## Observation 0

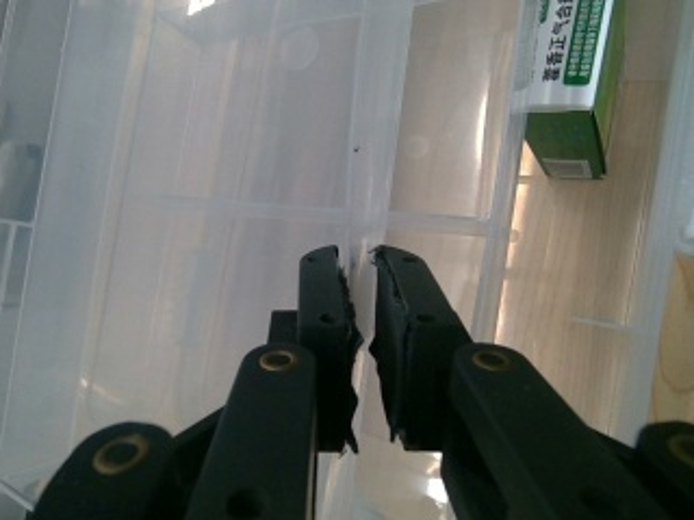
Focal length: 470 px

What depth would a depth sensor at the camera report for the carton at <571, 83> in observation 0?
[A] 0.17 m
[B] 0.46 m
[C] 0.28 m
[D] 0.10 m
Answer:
[A]
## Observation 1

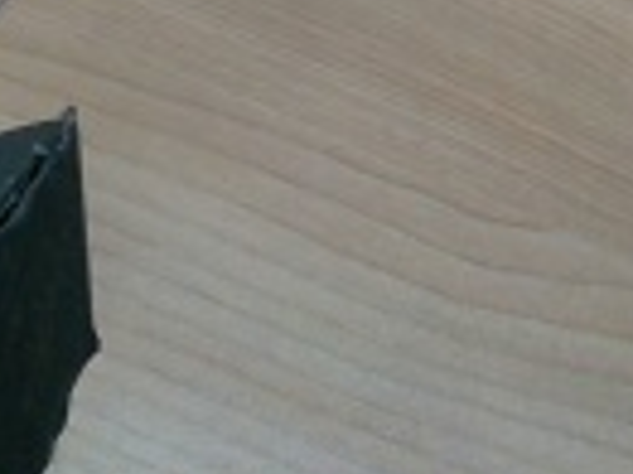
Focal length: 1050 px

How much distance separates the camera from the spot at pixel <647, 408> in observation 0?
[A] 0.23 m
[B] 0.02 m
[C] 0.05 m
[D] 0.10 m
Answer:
[A]
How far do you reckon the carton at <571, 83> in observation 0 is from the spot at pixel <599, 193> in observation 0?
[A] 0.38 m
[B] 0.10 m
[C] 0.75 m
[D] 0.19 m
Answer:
[B]
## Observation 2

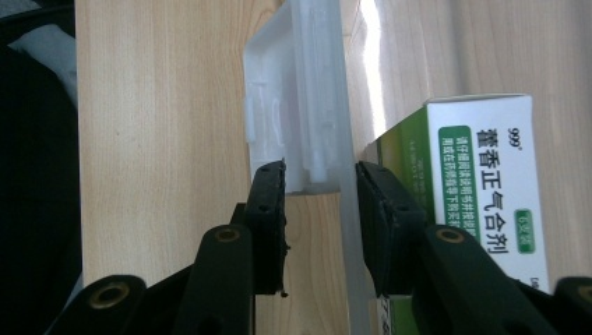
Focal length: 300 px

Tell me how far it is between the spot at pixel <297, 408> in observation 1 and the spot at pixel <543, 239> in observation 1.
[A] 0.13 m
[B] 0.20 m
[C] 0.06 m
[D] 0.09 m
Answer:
[C]
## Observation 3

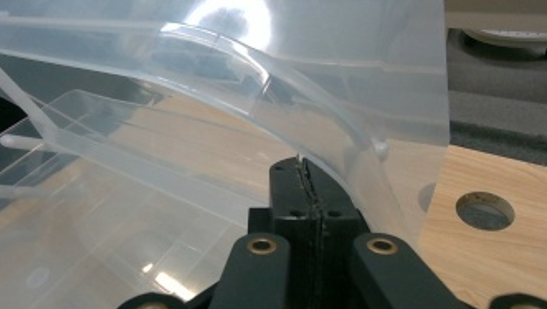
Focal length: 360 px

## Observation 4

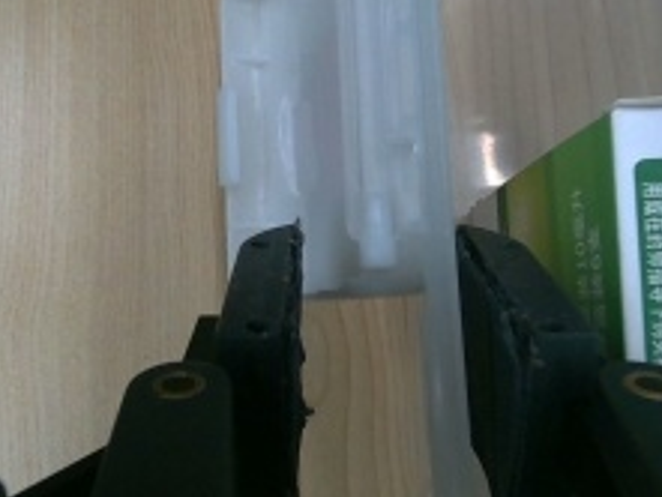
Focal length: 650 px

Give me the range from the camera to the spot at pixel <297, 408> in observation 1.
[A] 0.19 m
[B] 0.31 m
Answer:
[A]
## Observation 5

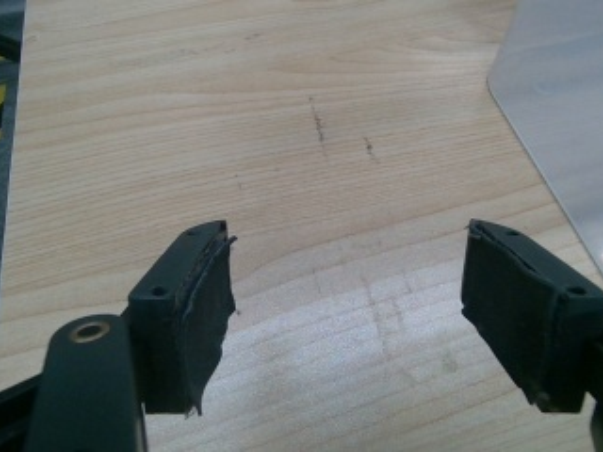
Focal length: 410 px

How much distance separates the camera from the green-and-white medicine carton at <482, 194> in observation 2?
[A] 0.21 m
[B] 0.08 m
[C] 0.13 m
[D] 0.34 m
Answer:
[B]
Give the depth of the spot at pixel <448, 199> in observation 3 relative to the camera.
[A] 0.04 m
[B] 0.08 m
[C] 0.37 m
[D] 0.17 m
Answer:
[C]
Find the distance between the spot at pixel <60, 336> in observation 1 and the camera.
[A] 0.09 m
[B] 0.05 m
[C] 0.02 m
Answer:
[A]
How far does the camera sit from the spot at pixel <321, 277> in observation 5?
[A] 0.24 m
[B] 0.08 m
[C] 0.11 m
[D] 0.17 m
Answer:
[D]
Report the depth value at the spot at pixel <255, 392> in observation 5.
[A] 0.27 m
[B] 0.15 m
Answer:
[B]
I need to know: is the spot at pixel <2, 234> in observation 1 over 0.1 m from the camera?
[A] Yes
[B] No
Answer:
[B]
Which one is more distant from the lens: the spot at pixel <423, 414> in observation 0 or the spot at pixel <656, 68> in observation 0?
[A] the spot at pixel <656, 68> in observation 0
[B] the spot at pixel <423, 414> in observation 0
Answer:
[A]
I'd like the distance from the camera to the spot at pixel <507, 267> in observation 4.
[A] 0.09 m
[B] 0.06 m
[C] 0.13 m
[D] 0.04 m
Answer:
[A]
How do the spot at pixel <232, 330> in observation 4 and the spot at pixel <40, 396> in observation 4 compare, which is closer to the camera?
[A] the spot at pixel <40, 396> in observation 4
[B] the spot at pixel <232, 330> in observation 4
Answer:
[B]
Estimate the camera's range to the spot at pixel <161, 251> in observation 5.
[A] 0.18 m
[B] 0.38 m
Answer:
[A]
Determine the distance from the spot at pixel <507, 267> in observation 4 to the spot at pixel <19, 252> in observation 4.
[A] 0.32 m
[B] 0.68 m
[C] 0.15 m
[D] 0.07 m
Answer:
[C]
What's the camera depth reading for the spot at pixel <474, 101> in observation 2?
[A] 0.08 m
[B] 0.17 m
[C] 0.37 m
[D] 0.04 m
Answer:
[A]
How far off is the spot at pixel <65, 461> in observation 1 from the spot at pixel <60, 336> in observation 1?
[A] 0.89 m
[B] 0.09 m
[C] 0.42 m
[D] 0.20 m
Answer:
[B]
